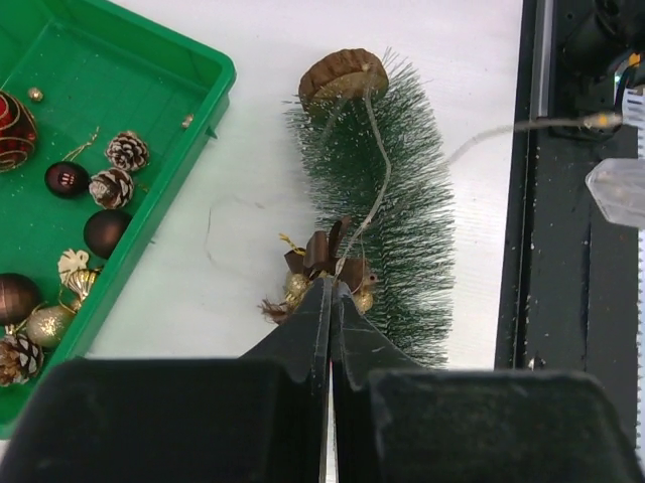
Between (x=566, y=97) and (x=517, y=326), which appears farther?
(x=566, y=97)

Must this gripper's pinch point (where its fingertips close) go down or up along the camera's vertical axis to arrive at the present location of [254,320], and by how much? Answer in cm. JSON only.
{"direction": "down", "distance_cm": 5.8}

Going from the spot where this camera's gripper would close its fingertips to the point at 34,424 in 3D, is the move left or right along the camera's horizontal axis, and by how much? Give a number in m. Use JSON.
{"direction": "left", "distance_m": 0.024}

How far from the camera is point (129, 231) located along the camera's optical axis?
1.091ft

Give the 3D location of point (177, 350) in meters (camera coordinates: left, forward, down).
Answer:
(0.144, 0.377, 0.104)

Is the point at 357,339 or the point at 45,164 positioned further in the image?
the point at 45,164

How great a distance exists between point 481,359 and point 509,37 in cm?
37.2

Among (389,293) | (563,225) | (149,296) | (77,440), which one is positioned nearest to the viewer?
(77,440)

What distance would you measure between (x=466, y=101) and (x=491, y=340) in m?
0.263

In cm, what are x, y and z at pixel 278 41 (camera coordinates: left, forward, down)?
(5.5, 44.1, -22.6)

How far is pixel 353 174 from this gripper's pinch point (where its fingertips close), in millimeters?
223

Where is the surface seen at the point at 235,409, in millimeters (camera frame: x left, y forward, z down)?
(7, 31, 13)

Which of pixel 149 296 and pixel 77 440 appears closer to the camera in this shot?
pixel 77 440

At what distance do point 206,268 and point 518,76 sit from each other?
0.409 meters

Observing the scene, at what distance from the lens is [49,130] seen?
15.94 inches

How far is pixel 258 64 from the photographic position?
434mm

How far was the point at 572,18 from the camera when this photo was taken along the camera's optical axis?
1.491 feet

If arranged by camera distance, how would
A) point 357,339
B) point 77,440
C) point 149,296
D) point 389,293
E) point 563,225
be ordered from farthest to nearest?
point 563,225 > point 149,296 > point 389,293 > point 357,339 > point 77,440

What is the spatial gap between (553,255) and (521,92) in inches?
7.53

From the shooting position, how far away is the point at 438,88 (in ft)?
1.453

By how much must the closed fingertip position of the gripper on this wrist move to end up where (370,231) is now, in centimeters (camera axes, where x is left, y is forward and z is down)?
(-3.7, 20.5, -2.8)

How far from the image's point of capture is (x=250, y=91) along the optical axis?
428mm

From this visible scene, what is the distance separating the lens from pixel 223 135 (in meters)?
0.417

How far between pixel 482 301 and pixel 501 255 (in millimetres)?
54

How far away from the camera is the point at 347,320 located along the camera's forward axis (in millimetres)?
102

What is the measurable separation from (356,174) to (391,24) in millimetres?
220

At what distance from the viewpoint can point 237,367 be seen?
0.033m
